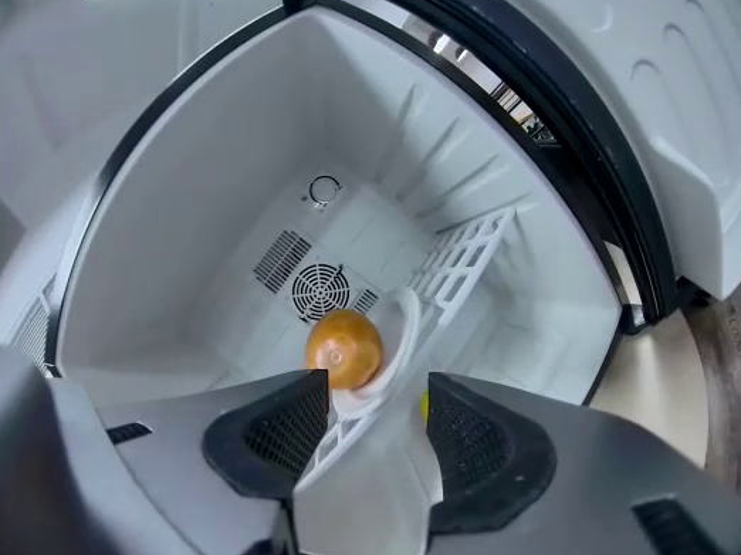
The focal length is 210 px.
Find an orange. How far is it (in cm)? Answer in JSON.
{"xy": [344, 348], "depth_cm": 15.9}
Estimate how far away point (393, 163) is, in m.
0.224
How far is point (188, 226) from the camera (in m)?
0.155
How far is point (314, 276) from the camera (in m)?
0.296
